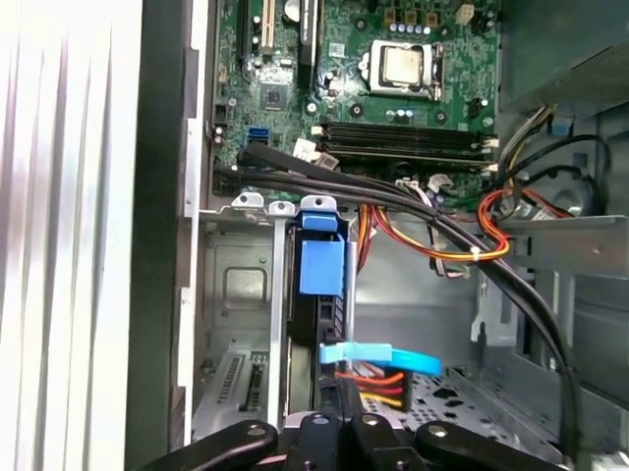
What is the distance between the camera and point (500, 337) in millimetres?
301

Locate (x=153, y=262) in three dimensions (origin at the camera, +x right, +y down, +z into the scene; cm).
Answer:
(-6.9, 0.9, 16.7)

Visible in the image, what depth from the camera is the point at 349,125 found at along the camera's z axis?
0.323 m

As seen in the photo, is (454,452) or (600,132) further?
(600,132)

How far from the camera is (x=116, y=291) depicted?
334 millimetres

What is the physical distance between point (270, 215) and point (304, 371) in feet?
0.261

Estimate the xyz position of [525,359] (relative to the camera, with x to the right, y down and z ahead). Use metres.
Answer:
(0.160, 0.091, 0.293)

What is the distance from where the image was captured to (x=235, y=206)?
0.616ft

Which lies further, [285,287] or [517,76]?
[517,76]

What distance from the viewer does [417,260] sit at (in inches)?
14.02

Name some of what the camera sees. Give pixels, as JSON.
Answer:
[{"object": "light-blue data cable", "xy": [378, 355]}]

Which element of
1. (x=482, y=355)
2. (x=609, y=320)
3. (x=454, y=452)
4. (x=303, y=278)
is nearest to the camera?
(x=454, y=452)

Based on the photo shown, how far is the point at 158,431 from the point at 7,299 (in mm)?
252

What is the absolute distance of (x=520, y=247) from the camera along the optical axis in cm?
30.3

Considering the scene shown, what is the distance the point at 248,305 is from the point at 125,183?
150mm

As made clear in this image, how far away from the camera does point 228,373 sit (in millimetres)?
281

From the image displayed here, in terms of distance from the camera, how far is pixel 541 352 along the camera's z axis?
338 millimetres

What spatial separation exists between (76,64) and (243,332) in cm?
27.3
